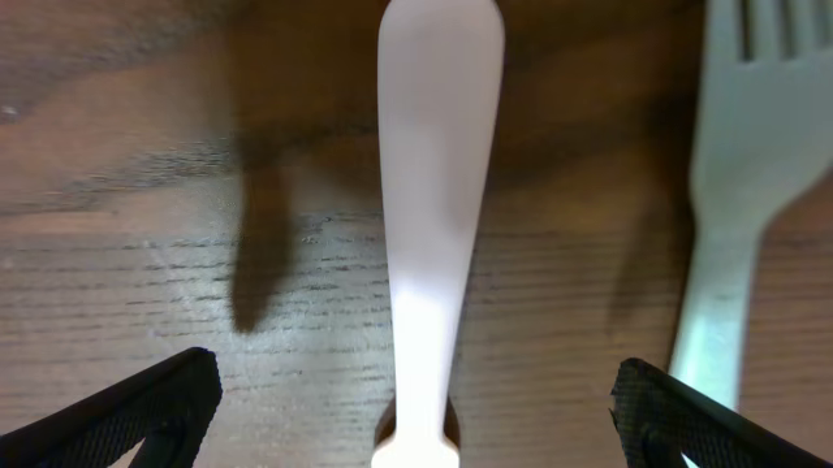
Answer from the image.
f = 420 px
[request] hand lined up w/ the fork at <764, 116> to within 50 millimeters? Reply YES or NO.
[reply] NO
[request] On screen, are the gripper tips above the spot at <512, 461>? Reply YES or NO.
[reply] YES
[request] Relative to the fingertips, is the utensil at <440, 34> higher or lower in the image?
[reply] higher
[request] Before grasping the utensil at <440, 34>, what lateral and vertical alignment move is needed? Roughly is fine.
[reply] 5 millimeters right; 72 millimeters up
